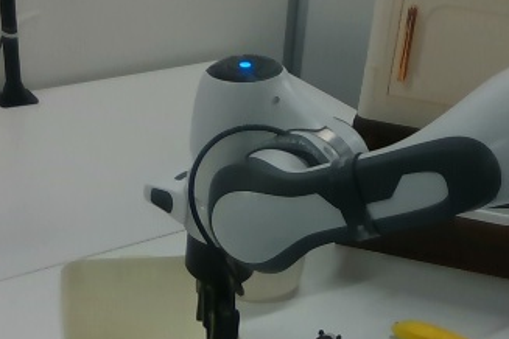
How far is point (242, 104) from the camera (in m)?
0.838
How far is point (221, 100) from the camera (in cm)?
84.0
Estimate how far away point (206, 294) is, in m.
1.001
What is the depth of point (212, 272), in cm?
96.2
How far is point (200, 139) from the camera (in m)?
0.873
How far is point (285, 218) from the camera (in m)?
0.762
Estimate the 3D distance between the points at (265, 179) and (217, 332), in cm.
24.6
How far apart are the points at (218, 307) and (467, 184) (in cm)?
36.3
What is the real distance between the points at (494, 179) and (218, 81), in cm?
27.4
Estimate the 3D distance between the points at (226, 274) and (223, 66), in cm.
21.5
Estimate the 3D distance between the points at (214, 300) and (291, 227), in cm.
23.8
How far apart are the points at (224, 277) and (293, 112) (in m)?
0.202
